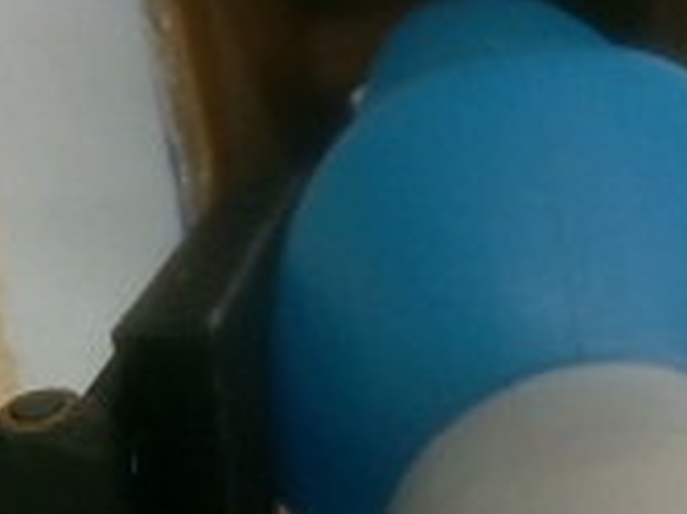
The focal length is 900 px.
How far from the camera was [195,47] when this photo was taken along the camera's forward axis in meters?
0.16

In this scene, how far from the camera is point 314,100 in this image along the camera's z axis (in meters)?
0.31

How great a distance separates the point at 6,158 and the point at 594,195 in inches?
12.08

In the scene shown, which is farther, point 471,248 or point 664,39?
point 664,39

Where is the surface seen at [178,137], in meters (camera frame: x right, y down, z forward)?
(-0.028, -0.021, 0.157)

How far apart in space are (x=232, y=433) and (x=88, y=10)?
276 mm

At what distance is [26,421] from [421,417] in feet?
0.10

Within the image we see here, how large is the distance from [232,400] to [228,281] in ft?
0.04

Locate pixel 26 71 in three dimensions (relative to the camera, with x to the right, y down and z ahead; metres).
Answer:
(-0.111, -0.066, 0.332)

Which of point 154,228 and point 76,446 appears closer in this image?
point 76,446

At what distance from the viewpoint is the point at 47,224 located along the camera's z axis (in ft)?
1.14

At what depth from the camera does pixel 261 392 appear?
0.09 meters

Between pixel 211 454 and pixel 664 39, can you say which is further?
pixel 664 39

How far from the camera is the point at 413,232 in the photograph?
0.08 m

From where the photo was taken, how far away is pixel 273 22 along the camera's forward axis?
0.794ft

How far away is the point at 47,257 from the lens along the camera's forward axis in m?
0.35

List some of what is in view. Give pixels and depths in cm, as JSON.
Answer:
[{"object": "blue bottle", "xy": [557, 273], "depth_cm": 7.0}]

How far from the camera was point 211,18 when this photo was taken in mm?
176
